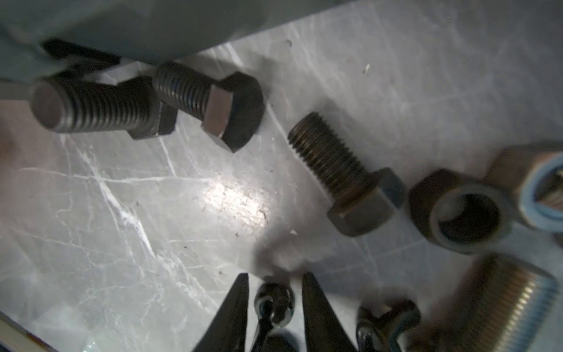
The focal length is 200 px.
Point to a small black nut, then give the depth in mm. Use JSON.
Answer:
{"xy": [274, 301], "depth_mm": 95}

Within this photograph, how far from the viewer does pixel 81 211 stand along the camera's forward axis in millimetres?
123

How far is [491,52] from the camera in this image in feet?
0.206

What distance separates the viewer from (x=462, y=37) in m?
0.063

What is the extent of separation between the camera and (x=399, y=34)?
0.219ft

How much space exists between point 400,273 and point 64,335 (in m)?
0.253

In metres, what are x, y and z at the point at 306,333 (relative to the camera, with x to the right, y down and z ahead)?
(0.013, 0.066, 0.085)

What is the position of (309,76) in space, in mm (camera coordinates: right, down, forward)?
(13, -34, 76)

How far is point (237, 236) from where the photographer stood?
101 mm

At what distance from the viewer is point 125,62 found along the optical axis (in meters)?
0.090

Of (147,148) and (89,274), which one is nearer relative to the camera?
(147,148)

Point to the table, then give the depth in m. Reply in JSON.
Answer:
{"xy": [153, 213], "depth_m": 0.110}

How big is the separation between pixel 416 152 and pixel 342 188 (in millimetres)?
34

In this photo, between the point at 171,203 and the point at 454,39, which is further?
the point at 171,203

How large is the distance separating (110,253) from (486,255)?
0.194 meters

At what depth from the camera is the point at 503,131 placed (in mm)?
67

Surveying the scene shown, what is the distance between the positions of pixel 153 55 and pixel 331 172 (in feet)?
0.247

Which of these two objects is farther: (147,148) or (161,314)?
(161,314)

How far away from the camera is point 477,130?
68 mm
